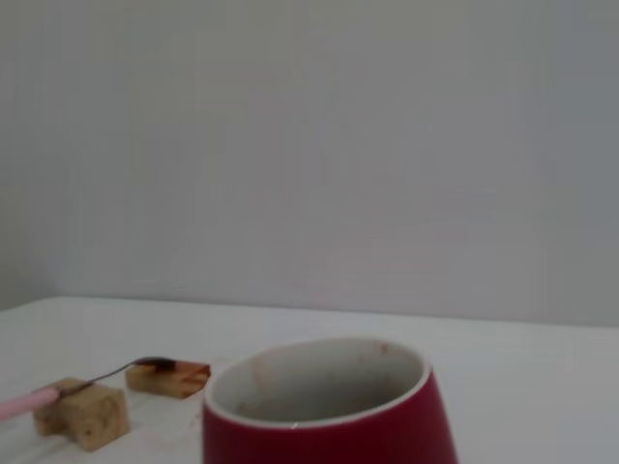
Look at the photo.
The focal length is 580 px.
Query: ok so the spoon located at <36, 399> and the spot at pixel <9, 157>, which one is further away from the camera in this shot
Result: The spot at pixel <9, 157>
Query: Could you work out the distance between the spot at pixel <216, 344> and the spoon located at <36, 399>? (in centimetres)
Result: 18.6 centimetres
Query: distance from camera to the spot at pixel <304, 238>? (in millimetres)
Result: 571 millimetres
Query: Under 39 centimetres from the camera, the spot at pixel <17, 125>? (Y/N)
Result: N
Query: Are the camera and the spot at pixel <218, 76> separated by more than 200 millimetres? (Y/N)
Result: Y
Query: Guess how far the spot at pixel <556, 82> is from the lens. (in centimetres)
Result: 43.1 centimetres
